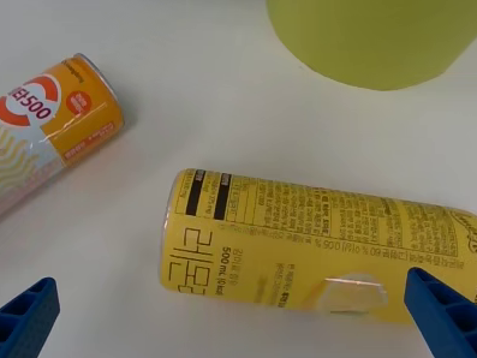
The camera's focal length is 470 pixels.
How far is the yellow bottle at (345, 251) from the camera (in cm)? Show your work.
True span ≈ 5.8 cm
Opposite edges: (336, 312), (354, 194)
Apparent span = √((354 − 336)² + (312 − 194)²) = 119 px
Depth = focal length × true span ÷ apparent span = 470 × 5.8 ÷ 119 = 22.9 cm
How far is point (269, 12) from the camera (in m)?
0.358
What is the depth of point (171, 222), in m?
0.217
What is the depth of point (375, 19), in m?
0.271
